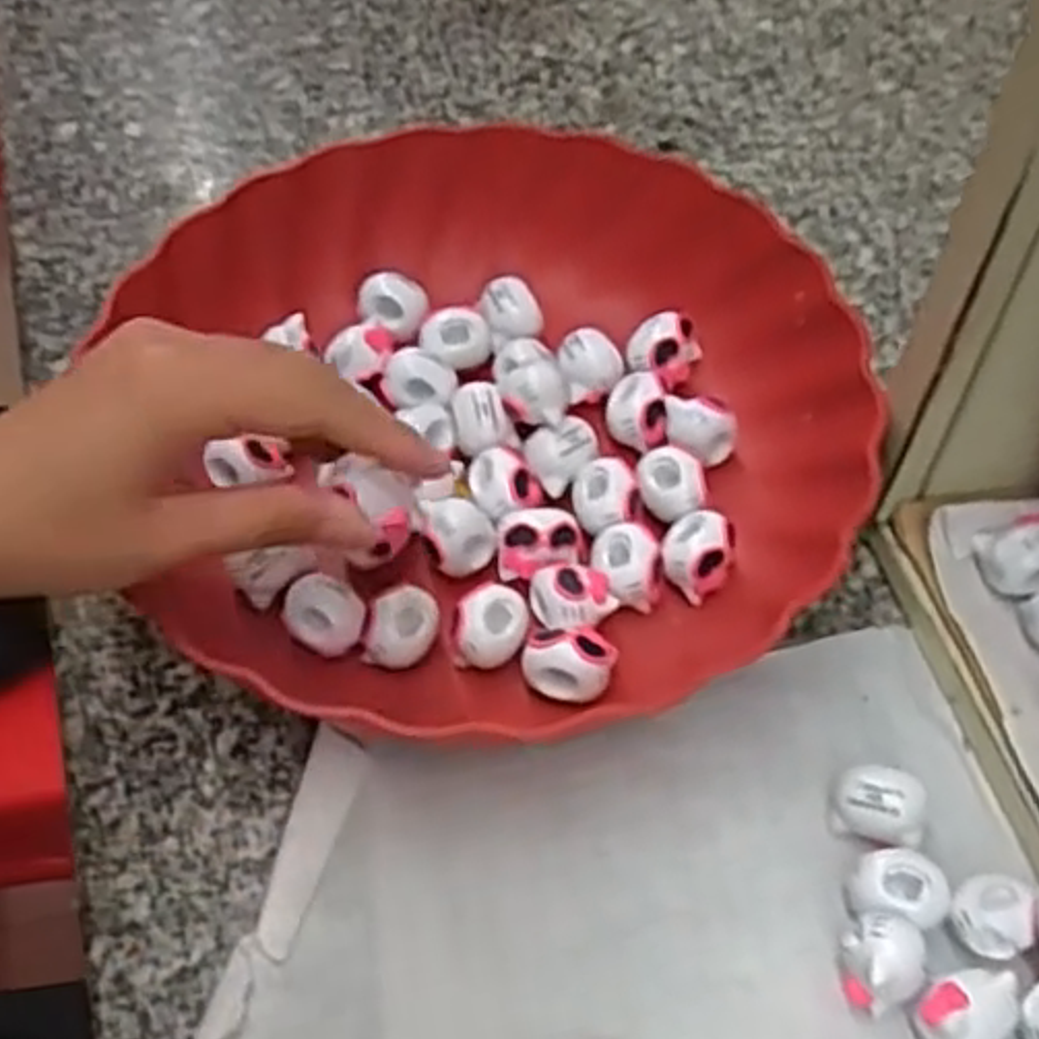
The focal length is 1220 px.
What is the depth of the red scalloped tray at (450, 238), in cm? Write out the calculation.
Edges: (86, 342), (868, 342)
Physical span ≈ 25.5 cm
Apparent span = 868 − 86 = 782 px
Distance from the camera = focal length × physical span / apparent span = 1220 × 25.5 / 782 = 39.8 cm
